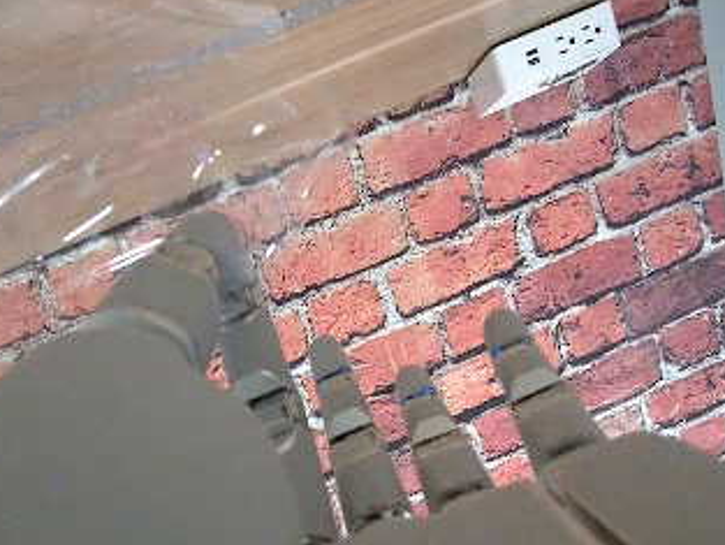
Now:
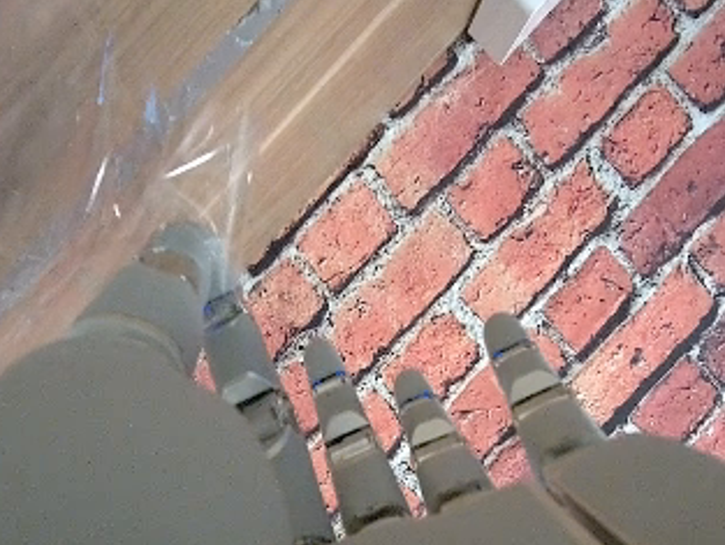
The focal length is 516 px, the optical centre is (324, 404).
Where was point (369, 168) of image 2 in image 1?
[355, 147]
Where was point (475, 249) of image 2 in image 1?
[410, 245]
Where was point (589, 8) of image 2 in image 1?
[562, 109]
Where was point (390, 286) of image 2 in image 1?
[338, 242]
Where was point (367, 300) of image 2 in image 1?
[317, 244]
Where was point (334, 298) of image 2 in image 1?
[293, 230]
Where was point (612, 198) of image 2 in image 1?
[521, 256]
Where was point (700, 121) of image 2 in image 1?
[603, 232]
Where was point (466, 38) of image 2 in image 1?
[465, 84]
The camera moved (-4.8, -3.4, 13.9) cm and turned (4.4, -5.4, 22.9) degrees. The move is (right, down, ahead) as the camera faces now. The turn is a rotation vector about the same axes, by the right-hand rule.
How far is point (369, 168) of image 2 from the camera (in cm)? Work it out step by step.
Match in image 1: (355, 147)
Lens distortion: small, but non-square pixels can throw off triangulation
Depth by eye ≈ 48.1 cm
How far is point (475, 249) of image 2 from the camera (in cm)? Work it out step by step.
Match in image 1: (410, 245)
Lens distortion: small, but non-square pixels can throw off triangulation
Depth by eye ≈ 49.2 cm
